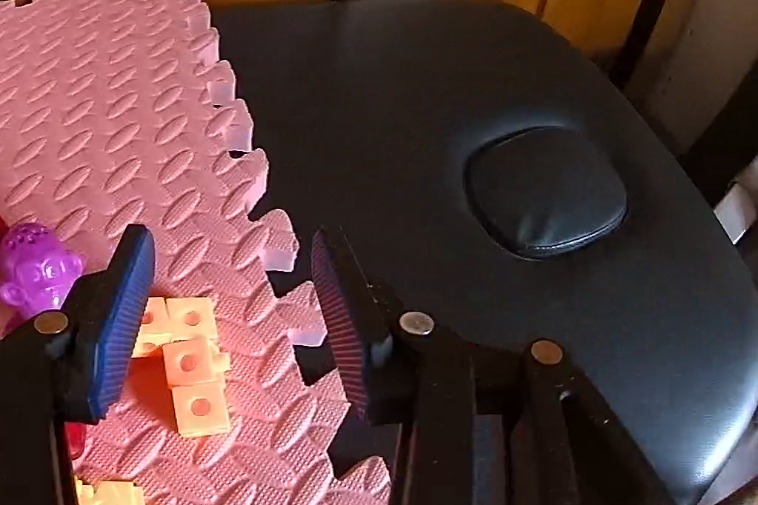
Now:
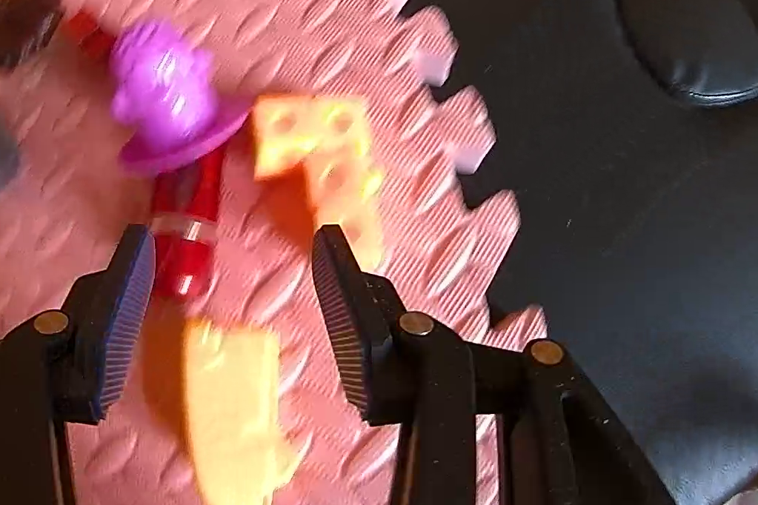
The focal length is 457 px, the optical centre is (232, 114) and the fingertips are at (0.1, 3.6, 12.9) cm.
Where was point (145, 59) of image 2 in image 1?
[30, 257]
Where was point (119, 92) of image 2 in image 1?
[7, 281]
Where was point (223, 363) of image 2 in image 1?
out of view
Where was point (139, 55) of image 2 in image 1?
[25, 252]
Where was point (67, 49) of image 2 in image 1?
out of view
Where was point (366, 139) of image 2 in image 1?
[215, 330]
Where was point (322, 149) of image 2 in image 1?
[176, 339]
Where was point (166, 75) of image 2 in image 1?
[46, 273]
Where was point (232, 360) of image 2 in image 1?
out of view
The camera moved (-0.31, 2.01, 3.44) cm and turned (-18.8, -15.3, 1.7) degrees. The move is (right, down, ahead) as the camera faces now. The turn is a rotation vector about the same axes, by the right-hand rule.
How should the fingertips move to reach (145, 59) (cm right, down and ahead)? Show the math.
In image 1: (30, 257)
Lens distortion: too large to triangulate
Estimated depth: about 15.6 cm
Right of the camera = (x - centre x) * depth / focal length = (145 - 232) * 15.6 / 457 = -3.0 cm
Down from the camera = (y - centre y) * depth / focal length = (59 - 114) * 15.6 / 457 = -1.9 cm
Offset = (right, down, depth) - fingertips = (-3.0, -1.9, 15.6) - (0.1, 3.6, 12.9) = (-3.1, -5.5, 2.7) cm
If I closed now, would that point be between the fingertips? no
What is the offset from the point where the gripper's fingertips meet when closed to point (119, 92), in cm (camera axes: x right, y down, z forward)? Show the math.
In image 1: (7, 281)
Lens distortion: too large to triangulate
Estimated depth: about 16.2 cm
Right of the camera = (x - centre x) * depth / focal length = (119 - 232) * 16.2 / 457 = -4.0 cm
Down from the camera = (y - centre y) * depth / focal length = (92 - 114) * 16.2 / 457 = -0.8 cm
Offset = (right, down, depth) - fingertips = (-4.0, -0.8, 16.2) - (0.1, 3.6, 12.9) = (-4.1, -4.4, 3.3) cm
If I closed now, would that point be between the fingertips? no
